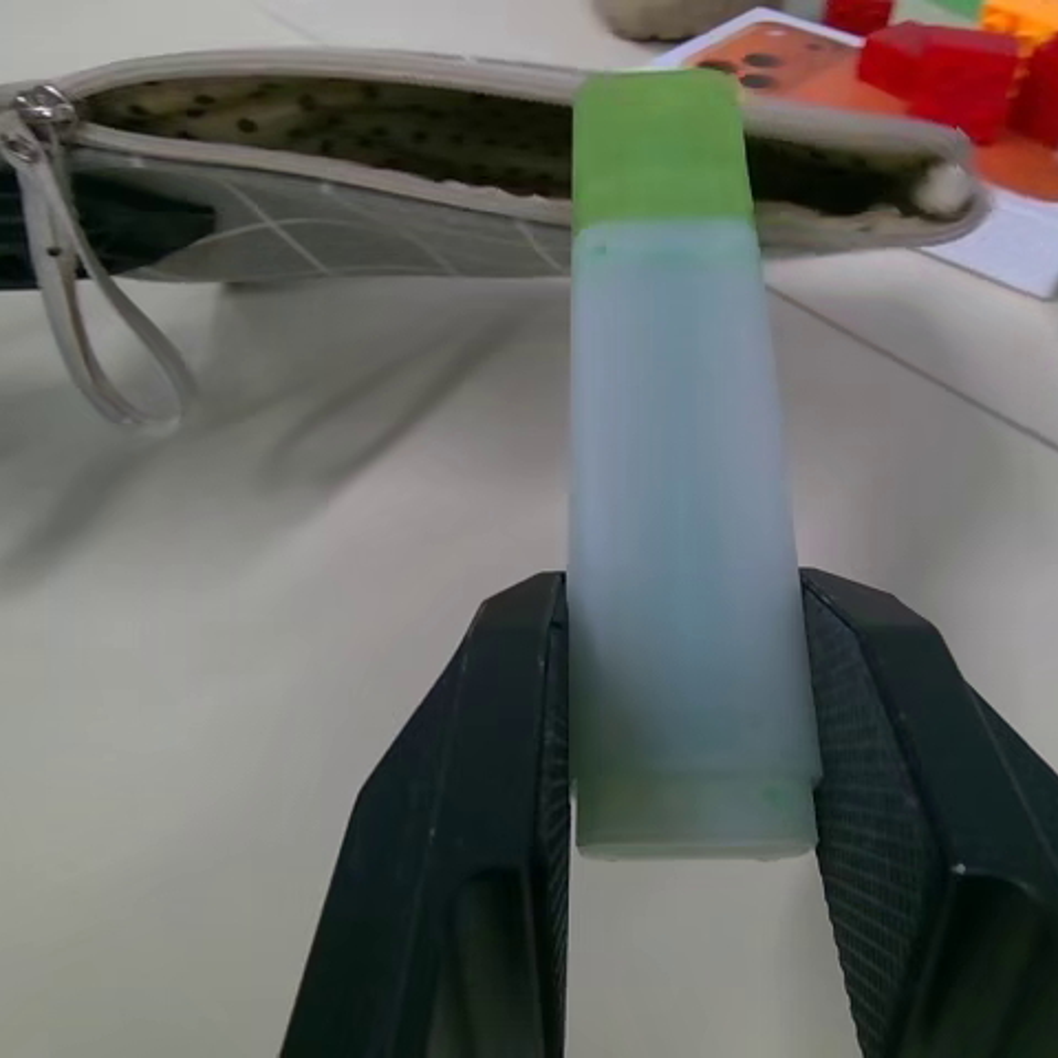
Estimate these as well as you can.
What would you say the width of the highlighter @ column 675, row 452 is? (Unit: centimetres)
2.3 centimetres
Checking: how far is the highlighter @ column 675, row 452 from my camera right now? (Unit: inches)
3.7 inches
